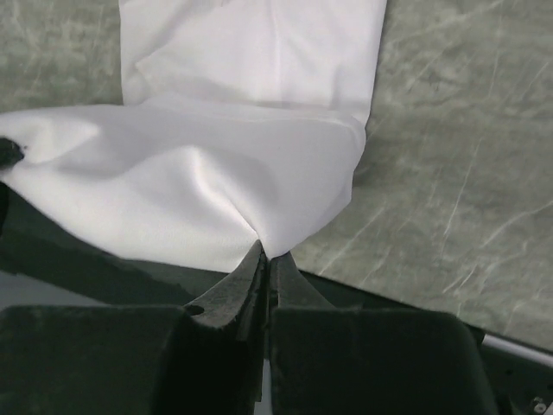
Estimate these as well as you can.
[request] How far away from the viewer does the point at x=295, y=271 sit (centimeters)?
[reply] Approx. 10.5 cm.
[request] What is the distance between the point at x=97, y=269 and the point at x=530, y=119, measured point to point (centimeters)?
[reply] Approx. 44.7 cm.
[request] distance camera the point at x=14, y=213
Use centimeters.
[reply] Approx. 38.2 cm.
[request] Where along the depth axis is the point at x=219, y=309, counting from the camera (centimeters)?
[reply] Approx. 7.6 cm.
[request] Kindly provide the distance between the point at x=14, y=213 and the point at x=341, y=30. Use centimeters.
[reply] Approx. 40.0 cm.
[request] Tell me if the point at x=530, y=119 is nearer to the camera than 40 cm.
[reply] Yep.
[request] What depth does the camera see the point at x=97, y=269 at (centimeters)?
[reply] Approx. 38.2 cm.
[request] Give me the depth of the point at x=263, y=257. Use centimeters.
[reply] Approx. 11.9 cm.
